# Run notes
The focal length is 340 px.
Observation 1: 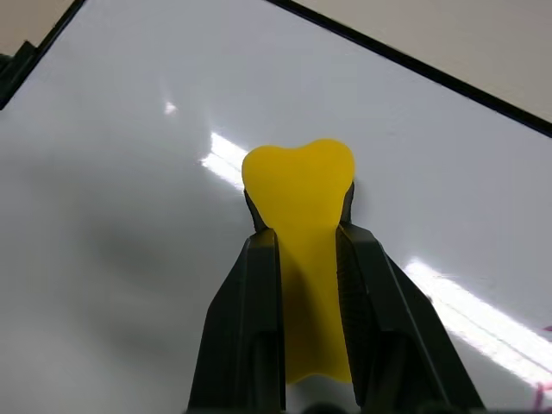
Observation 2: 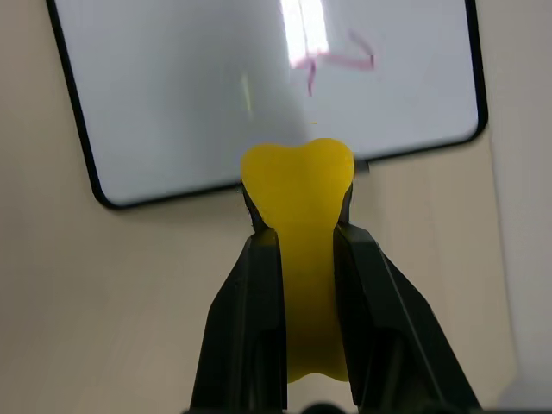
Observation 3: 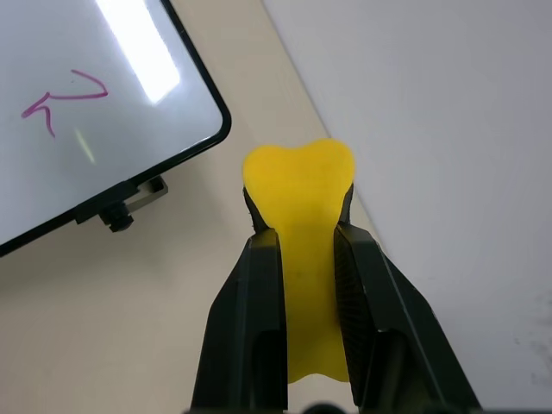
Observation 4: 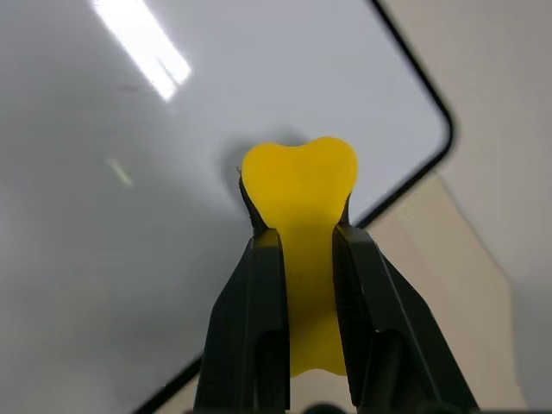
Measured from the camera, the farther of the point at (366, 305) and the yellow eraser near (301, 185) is the yellow eraser near (301, 185).
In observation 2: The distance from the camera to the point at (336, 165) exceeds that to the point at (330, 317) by 2 cm.
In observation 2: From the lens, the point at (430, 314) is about 6 cm away.
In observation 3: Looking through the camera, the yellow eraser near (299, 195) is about 10 cm away.
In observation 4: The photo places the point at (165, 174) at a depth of 11 cm.
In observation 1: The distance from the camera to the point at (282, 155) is 11 cm.
